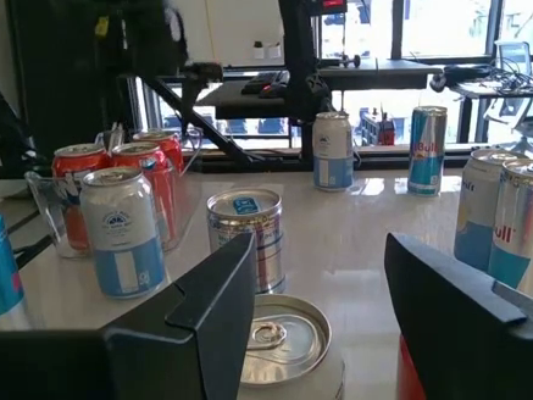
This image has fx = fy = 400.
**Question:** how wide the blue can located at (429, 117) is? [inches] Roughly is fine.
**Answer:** About 2 in

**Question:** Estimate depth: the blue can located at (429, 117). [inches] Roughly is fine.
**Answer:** About 23 in

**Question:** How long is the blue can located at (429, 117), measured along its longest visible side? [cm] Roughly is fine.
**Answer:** About 14 cm

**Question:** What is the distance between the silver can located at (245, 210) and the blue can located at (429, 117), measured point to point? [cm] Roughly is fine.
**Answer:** About 42 cm

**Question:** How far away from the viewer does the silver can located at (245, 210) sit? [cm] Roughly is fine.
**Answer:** About 27 cm

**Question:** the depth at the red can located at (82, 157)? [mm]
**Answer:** About 440 mm

